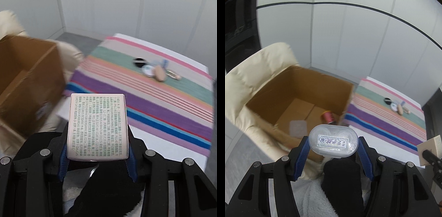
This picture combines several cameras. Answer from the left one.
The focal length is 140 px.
**Is the pale carton at (97, 126)'s width bigger than 1.8 centimeters? Reply YES or NO.**
YES

**How far away does the pale carton at (97, 126) sit from the point where this was shot?**
approx. 9.4 centimeters

